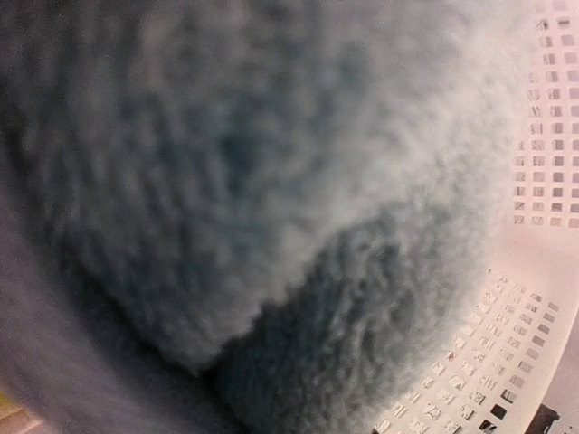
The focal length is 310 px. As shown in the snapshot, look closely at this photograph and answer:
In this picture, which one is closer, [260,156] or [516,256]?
[260,156]

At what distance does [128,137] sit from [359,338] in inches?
1.76

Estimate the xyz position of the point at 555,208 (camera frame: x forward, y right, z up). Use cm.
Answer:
(14.7, 17.4, 0.3)

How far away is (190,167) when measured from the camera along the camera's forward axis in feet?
0.12

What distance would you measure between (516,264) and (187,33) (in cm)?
23.0

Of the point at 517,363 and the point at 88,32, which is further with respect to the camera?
the point at 517,363

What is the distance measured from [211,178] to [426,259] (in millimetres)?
35

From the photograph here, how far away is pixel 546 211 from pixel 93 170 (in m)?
0.23

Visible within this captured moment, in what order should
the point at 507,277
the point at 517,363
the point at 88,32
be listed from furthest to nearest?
the point at 507,277 → the point at 517,363 → the point at 88,32

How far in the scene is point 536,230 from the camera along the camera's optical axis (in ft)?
0.53

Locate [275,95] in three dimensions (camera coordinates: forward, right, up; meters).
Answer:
(0.035, -0.001, 0.014)

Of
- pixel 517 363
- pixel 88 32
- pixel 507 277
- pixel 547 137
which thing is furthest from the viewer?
pixel 507 277

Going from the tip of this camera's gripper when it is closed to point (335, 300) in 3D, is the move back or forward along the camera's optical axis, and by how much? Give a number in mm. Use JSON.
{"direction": "back", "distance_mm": 48}

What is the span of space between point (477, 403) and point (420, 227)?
0.416 feet

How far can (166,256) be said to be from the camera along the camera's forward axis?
42mm

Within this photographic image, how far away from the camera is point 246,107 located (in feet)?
0.12

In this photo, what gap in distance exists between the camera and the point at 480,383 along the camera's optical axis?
0.12 metres

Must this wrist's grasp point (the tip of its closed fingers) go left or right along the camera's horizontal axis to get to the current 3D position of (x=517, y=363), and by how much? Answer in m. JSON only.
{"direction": "right", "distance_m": 0.120}

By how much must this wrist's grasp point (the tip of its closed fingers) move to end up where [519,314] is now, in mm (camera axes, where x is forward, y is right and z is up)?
(49, 140, -10)

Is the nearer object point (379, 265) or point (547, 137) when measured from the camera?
point (379, 265)

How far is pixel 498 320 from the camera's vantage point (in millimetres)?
144

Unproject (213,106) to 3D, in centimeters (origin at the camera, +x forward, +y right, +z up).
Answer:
(3.5, -0.9, 1.3)

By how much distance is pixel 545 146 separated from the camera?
0.14 meters

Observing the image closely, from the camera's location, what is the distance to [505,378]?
11.2 centimetres

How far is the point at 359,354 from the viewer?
0.150 feet

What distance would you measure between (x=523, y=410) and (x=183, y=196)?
16.9cm

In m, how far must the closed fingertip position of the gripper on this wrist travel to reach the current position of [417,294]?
0.07
